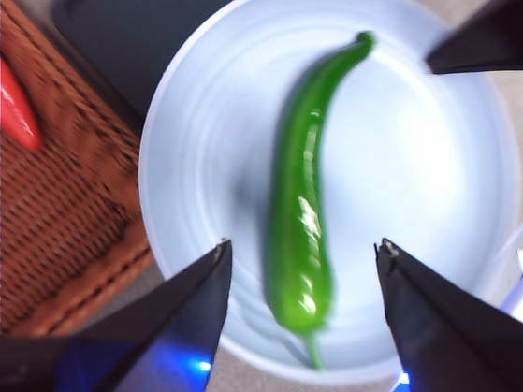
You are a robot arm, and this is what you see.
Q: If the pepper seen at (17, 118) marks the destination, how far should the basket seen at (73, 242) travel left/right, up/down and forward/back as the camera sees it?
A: left 3.7 centimeters; up 8.7 centimeters; back 0.3 centimeters
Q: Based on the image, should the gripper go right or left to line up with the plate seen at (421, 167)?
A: right
